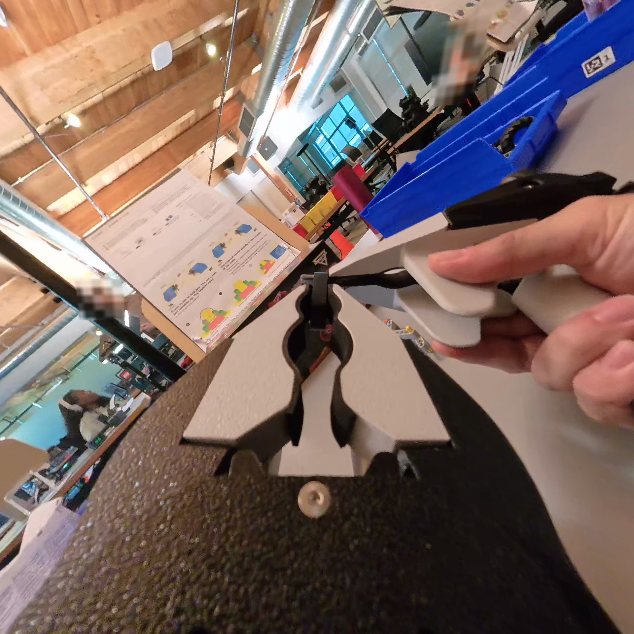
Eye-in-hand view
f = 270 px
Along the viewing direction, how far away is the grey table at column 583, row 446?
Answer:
148mm
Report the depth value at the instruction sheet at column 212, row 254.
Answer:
570mm
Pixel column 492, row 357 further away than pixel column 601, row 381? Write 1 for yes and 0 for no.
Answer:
1
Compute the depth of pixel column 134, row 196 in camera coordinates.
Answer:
4767mm
